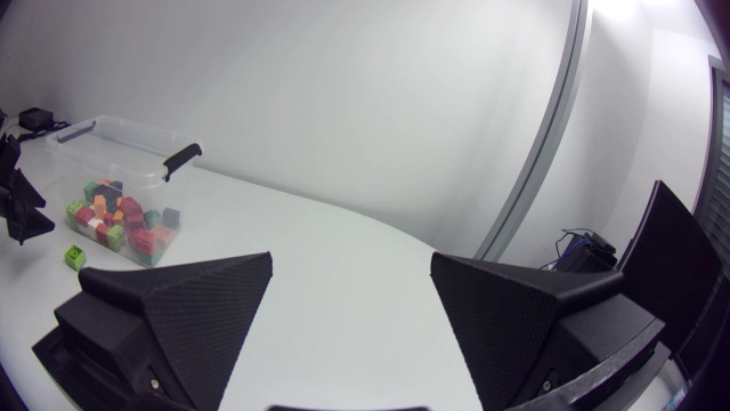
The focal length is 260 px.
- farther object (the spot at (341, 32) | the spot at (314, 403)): the spot at (341, 32)
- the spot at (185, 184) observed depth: 376 millimetres
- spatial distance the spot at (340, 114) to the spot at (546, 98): 759 millimetres
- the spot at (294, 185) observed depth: 747 millimetres
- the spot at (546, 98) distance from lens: 717 millimetres
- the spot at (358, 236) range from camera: 653 millimetres
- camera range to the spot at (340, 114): 680 millimetres
